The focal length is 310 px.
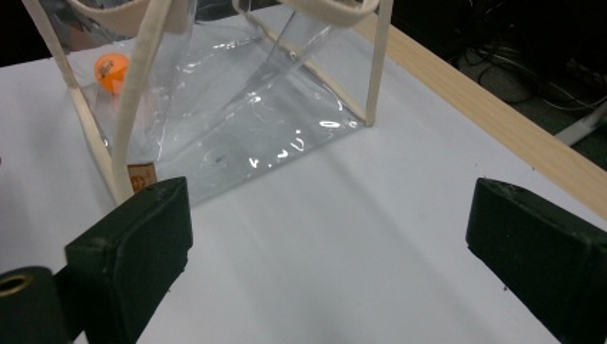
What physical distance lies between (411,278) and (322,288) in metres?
0.069

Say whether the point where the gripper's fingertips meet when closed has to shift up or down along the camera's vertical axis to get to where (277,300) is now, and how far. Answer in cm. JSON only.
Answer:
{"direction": "down", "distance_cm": 8.5}

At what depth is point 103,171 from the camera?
0.264 metres

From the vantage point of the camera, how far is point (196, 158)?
289 millimetres

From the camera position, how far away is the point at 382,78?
1.262ft

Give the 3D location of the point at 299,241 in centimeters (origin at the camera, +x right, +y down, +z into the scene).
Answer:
(-0.2, 5.6, 24.8)

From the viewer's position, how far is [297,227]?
25.6 cm

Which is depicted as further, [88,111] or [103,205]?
[88,111]

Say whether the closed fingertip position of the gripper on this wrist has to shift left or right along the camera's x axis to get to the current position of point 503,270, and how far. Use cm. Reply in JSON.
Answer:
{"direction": "right", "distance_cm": 4.3}

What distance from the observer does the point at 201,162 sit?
287mm

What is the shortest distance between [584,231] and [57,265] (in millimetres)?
289

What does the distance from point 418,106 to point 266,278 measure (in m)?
0.256

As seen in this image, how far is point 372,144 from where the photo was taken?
318mm

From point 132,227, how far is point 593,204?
0.416 meters

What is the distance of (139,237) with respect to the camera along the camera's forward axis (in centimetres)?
6.2

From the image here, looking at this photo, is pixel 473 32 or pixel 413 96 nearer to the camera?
pixel 413 96

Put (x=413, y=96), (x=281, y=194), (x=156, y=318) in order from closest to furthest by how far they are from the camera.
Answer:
1. (x=156, y=318)
2. (x=281, y=194)
3. (x=413, y=96)

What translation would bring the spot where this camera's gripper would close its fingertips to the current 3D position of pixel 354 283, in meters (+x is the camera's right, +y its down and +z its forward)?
(0.029, 0.077, 0.120)

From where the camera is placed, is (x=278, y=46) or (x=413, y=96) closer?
(x=413, y=96)

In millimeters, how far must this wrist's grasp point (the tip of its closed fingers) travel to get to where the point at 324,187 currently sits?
169

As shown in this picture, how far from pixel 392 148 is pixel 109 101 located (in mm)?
298

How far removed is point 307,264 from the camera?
0.238 metres

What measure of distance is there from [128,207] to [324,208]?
8.23 inches

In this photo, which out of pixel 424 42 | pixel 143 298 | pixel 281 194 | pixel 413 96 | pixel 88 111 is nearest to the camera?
pixel 143 298

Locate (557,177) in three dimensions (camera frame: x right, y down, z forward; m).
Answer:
(0.275, 0.006, 0.333)

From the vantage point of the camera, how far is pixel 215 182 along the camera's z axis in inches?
10.82

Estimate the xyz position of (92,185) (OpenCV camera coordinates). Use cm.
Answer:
(-18.0, 1.2, 26.4)
